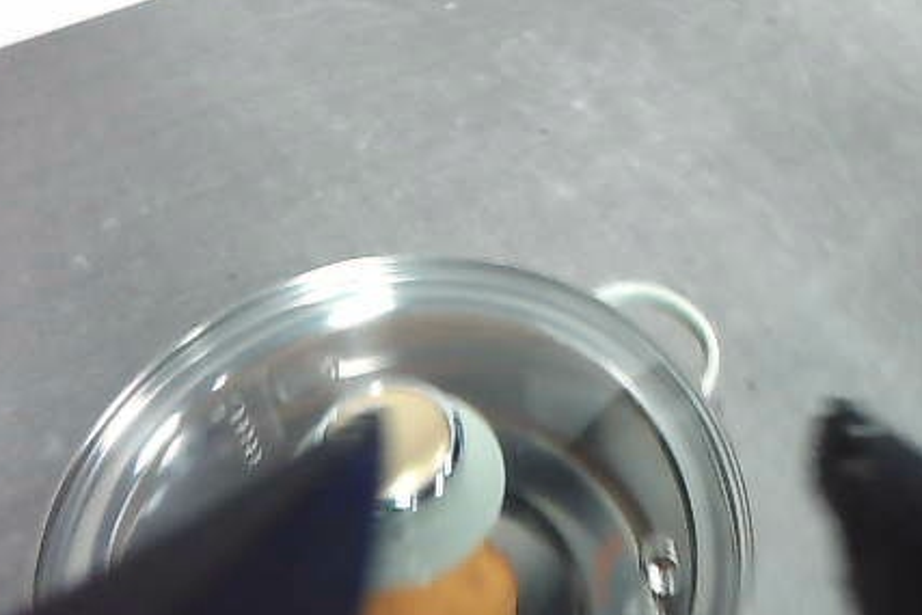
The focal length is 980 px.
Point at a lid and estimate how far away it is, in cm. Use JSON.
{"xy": [547, 439], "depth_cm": 42.5}
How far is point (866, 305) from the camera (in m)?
0.598
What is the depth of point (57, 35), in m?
0.714
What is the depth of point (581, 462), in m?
0.420
